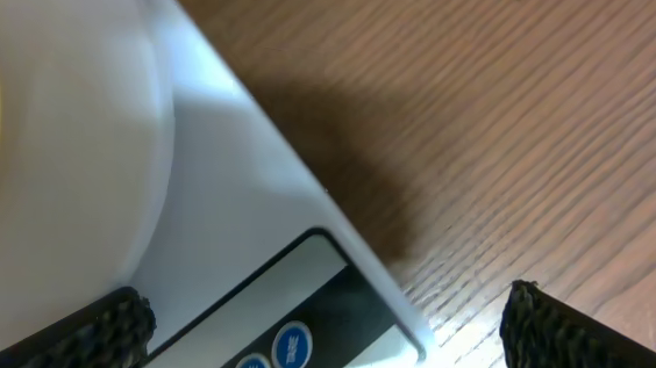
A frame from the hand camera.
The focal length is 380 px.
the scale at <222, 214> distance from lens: 10.0 centimetres
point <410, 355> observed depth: 11.1 centimetres
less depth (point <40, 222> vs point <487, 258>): point <40, 222>
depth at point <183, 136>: 9.7 centimetres
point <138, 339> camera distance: 9.3 centimetres
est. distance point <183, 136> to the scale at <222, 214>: 2.3 centimetres
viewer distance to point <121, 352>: 8.5 centimetres
